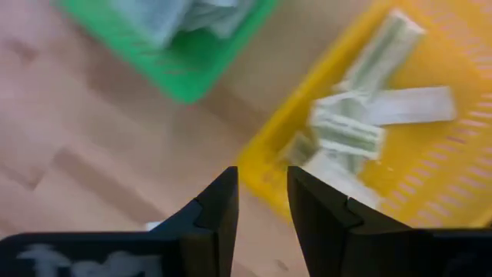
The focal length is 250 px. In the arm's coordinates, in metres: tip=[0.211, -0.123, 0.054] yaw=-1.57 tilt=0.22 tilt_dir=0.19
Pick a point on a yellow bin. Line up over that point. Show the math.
Yellow bin: pixel (430, 166)
Going straight down, the gripper lands at: (263, 154)
Error right in the picture ≈ 0.107 m
Error up in the picture ≈ -0.007 m
Picture right, in the arm's axes = (cos(yaw), sin(yaw)) = (cos(-1.57), sin(-1.57)) = (0.001, -1.000)
Picture up, in the arm's axes = (-sin(yaw), cos(yaw)) = (1.000, 0.001)
Move = error right × picture right + error up × picture up = 0.107 × (0.001, -1.000) + (-0.007) × (1.000, 0.001) = (-0.007, -0.107) m
Goal = tip + move = (0.211, -0.123) + (-0.007, -0.107) = (0.204, -0.230) m
Distance to move = √((-0.007)² + (-0.107)²) = 0.107 m
Lined up to begin with (within 0.02 m)? 0.107 ≥ 0.02, so no
